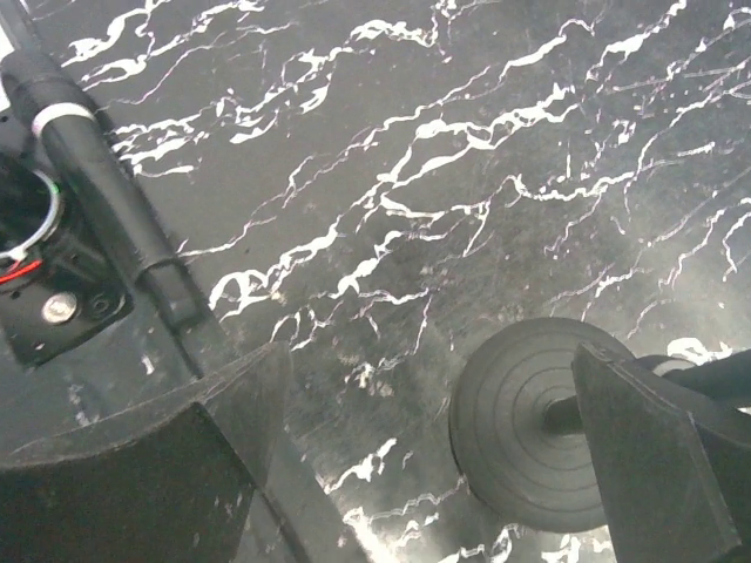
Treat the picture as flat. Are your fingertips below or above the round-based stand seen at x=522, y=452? Above.
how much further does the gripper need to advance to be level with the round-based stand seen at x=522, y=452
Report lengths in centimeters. 2.6 cm.
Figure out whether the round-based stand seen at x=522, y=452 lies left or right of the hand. Right.
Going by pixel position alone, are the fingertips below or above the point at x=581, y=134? Below.
